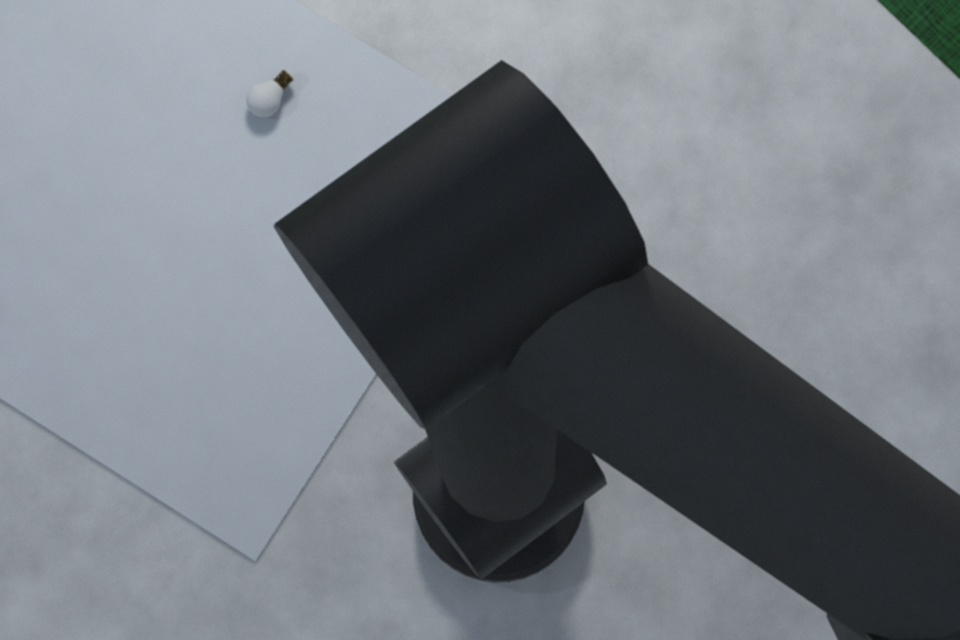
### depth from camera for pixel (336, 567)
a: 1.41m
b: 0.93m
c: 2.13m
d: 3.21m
a: 1.41m

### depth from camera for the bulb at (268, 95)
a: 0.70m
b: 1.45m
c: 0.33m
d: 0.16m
b: 1.45m

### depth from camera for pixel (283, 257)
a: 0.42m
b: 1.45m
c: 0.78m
b: 1.45m

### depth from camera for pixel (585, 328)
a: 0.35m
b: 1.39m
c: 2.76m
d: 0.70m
d: 0.70m

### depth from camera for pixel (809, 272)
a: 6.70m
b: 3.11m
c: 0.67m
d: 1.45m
d: 1.45m

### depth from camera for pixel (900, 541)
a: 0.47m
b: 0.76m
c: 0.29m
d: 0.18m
b: 0.76m

